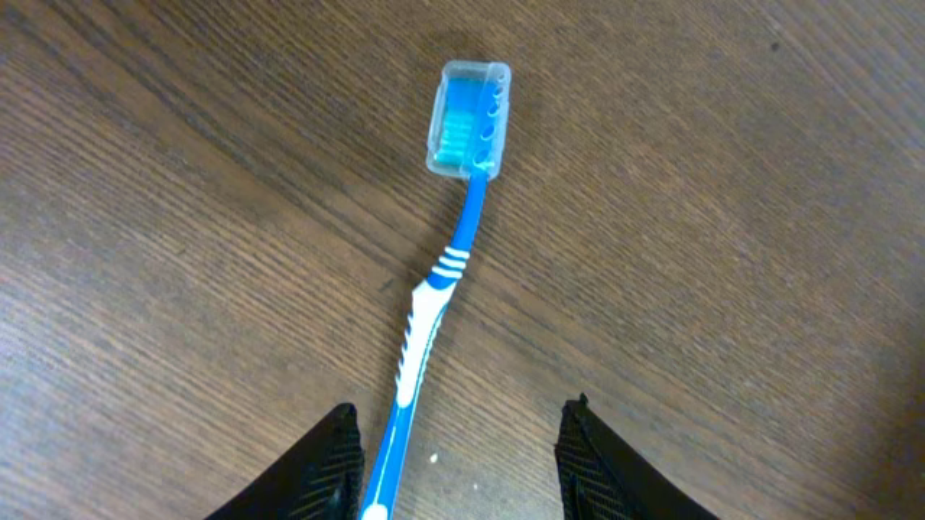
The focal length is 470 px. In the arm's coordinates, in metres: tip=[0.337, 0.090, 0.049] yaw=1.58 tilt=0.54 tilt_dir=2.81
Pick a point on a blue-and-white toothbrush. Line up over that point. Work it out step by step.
Blue-and-white toothbrush: at (470, 106)
Going straight down, the gripper lands at: (425, 372)
Error right in the image ≈ 0.012 m
Error up in the image ≈ 0.084 m
Image right, in the arm's axes = (cos(yaw), sin(yaw)) = (cos(1.58), sin(1.58)) = (-0.009, 1.000)
Image up, in the arm's axes = (-sin(yaw), cos(yaw)) = (-1.000, -0.009)
Move = error right * image right + error up * image up = 0.012 * (-0.009, 1.000) + 0.084 * (-1.000, -0.009) = (-0.084, 0.011) m
Target = tip + move = (0.337, 0.090) + (-0.084, 0.011) = (0.253, 0.101) m
Distance to move = sqrt((-0.084)^2 + 0.011^2) = 0.085 m
Lined up before moving (within 0.02 m)? 0.085 >= 0.02, so no
